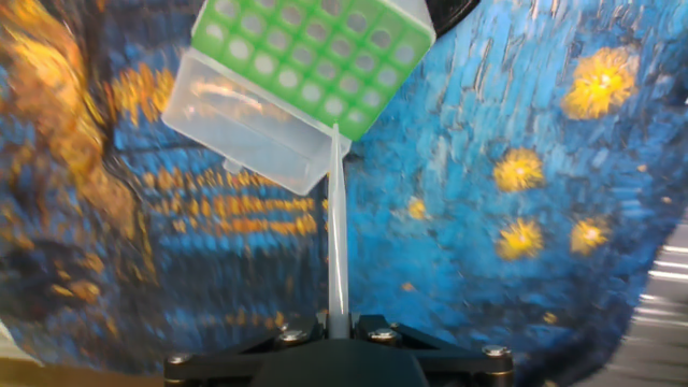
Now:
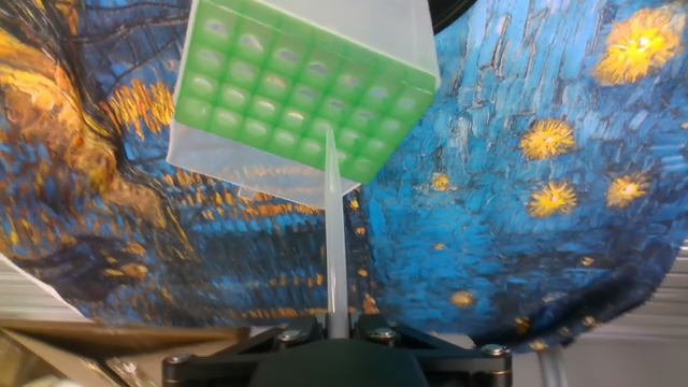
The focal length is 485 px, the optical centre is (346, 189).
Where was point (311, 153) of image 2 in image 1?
[311, 98]
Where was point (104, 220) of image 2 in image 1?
[70, 223]
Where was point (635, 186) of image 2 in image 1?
[597, 231]
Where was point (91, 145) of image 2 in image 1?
[83, 129]
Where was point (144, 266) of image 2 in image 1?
[97, 285]
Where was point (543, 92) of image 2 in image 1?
[517, 120]
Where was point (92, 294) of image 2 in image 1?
[32, 312]
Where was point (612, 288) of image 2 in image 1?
[573, 351]
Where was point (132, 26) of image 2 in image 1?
[155, 9]
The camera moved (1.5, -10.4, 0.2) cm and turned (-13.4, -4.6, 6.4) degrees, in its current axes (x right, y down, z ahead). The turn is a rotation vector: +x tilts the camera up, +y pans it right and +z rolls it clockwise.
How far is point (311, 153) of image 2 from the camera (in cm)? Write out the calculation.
Same point in image 1: (311, 98)
Lens distortion: small
Corrected for the turn = (311, 98) rotated by (13.4, 4.6, -6.4) degrees = (332, -24)
Disparity in y = -24 − 153 = -177 px
Pixels from centre = -24 − 189 = -213 px
Depth = (focal length × move down − pixels from centre × move ahead) / disparity = (485 × (-10.4) − (-213) × 0.2) / (-177) = (-5044 − (-42.6)) / (-177) = -5001.4 / (-177) = 28.3 cm
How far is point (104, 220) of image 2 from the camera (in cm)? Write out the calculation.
Same point in image 1: (70, 223)
Lens distortion: small
Corrected for the turn = (70, 223) rotated by (13.4, 4.6, -6.4) degrees = (118, 137)
Disparity in y = 137 − 220 = -83 px
Pixels from centre = 137 − 189 = -52 px
Depth = (focal length × move down − pixels from centre × move ahead) / disparity = (485 × (-10.4) − (-52) × 0.2) / (-83) = (-5044 − (-10.4)) / (-83) = -5033.6 / (-83) = 60.6 cm
